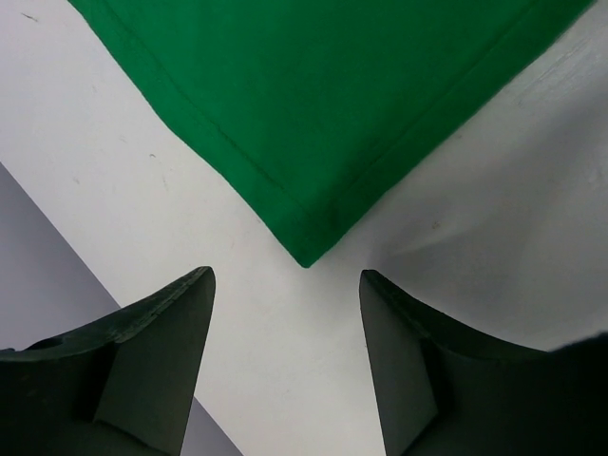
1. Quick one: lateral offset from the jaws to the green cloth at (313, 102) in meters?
Right 0.010 m
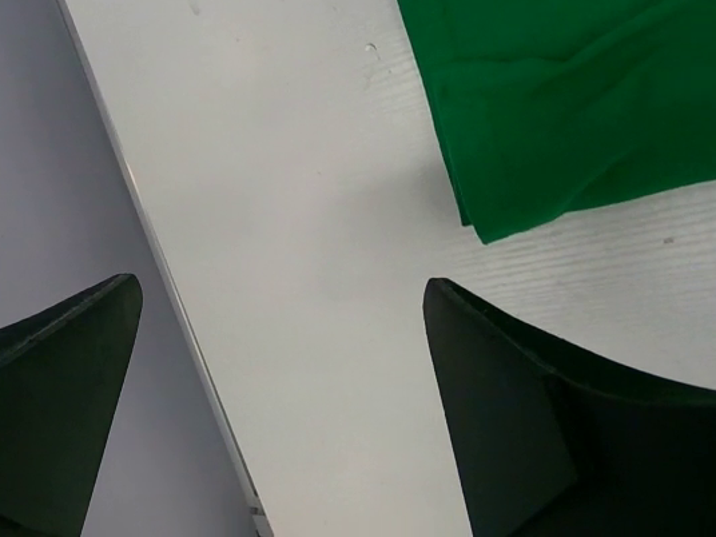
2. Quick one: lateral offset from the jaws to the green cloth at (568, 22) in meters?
Right 0.114 m
